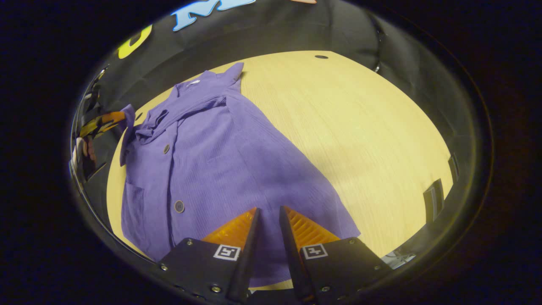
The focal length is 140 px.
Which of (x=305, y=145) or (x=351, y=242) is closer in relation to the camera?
(x=351, y=242)

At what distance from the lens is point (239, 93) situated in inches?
9.51

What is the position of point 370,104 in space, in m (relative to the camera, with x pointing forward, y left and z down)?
(0.203, -0.202, -0.119)

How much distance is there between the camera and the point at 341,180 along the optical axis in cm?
14.5

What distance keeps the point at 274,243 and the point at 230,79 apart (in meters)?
0.371

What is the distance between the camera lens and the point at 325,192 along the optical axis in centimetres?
13.3

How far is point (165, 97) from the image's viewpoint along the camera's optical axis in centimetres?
39.3

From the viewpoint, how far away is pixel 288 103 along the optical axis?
8.81 inches

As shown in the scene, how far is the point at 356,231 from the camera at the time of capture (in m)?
0.103

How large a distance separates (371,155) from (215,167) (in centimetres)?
21.4

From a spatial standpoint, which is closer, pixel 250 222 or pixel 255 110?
pixel 250 222

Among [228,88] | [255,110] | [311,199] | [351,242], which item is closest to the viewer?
[351,242]

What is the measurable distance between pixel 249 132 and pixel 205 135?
0.078 m

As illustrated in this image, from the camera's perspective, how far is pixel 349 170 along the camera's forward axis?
150 mm

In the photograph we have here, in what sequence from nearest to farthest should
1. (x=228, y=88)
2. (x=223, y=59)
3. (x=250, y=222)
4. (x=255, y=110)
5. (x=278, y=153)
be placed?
(x=250, y=222)
(x=278, y=153)
(x=255, y=110)
(x=228, y=88)
(x=223, y=59)

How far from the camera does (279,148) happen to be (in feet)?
0.547

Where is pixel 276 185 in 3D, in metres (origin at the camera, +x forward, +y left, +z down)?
(0.143, -0.005, 0.037)

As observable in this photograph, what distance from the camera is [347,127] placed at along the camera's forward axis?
0.597ft

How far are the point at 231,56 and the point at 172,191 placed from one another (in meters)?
0.608

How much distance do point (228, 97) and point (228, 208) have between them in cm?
20.9

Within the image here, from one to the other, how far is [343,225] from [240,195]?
4.72 inches

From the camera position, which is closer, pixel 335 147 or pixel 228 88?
pixel 335 147

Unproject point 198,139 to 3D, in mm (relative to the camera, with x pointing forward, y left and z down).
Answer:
(197, 120, -30)
